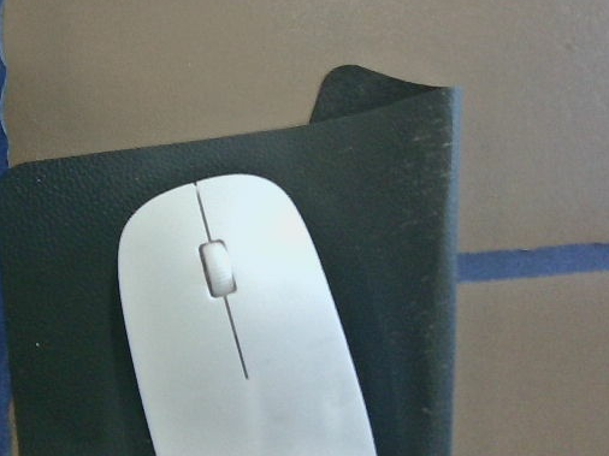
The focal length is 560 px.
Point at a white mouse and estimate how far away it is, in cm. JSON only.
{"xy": [237, 337], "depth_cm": 15.6}
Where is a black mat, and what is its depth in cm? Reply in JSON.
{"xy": [392, 242], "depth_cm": 18.2}
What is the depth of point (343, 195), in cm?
18.3
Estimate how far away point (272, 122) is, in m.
0.187
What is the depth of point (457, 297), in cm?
18.3
